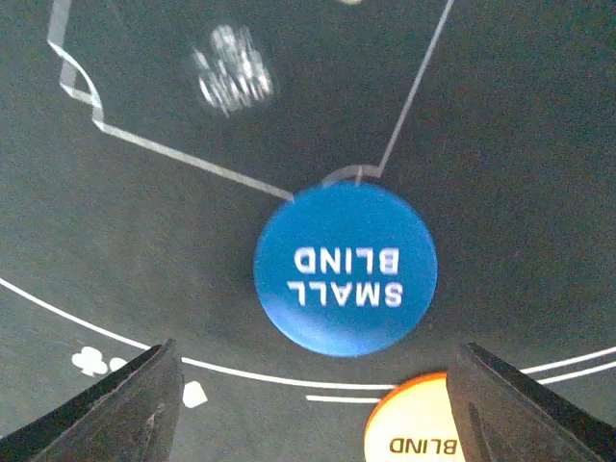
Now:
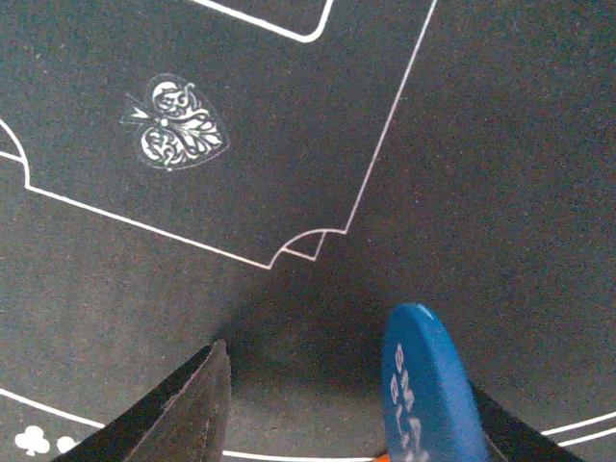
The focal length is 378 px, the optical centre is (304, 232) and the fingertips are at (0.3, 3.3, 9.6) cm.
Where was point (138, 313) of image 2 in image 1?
[190, 243]
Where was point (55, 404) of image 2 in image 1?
[112, 328]
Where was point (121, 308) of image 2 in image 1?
[175, 238]
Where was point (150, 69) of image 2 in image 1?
[210, 14]
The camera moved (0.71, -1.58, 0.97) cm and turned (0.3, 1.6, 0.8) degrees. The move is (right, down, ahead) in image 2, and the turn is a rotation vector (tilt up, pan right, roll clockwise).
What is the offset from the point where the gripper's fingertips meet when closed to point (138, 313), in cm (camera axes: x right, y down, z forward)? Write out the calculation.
Match in image 1: (190, 243)
Lens distortion: small
Corrected for the turn = (190, 243) rotated by (-0.3, -1.6, -0.8) degrees = (179, 247)
Disparity in y = 247 - 313 = -66 px
Pixels from centre = 247 - 232 = 15 px
Depth = (focal length * move down - pixels from centre * move ahead) / disparity = (378 * (-1.58) - 15 * 0.97) / (-66) = (-597.24 - 14.55) / (-66) = -611.79 / (-66) = 9.3 cm
Right of the camera = (x - centre x) * depth / focal length = (138 - 304) * 9.3 / 378 = -4.1 cm
Down from the camera = (y - centre y) * depth / focal length = (313 - 232) * 9.3 / 378 = 2.0 cm
Offset = (right, down, depth) - fingertips = (-4.1, 2.0, 9.3) - (0.3, 3.3, 9.6) = (-4.4, -1.3, -0.3) cm
Would the fingertips close on that exact spot? maybe
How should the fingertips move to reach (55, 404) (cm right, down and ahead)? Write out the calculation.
Match in image 1: (112, 328)
Lens distortion: small
Corrected for the turn = (112, 328) rotated by (-0.3, -1.6, -0.8) degrees = (100, 334)
Disparity in y = 334 - 404 = -70 px
Pixels from centre = 334 - 232 = 102 px
Depth = (focal length * move down - pixels from centre * move ahead) / disparity = (378 * (-1.58) - 102 * 0.97) / (-70) = (-597.24 - 98.94) / (-70) = -696.18 / (-70) = 9.9 cm
Right of the camera = (x - centre x) * depth / focal length = (55 - 304) * 9.9 / 378 = -6.5 cm
Down from the camera = (y - centre y) * depth / focal length = (404 - 232) * 9.9 / 378 = 4.5 cm
Offset = (right, down, depth) - fingertips = (-6.5, 4.5, 9.9) - (0.3, 3.3, 9.6) = (-6.8, 1.2, 0.3) cm
Would the fingertips close on that exact spot? no
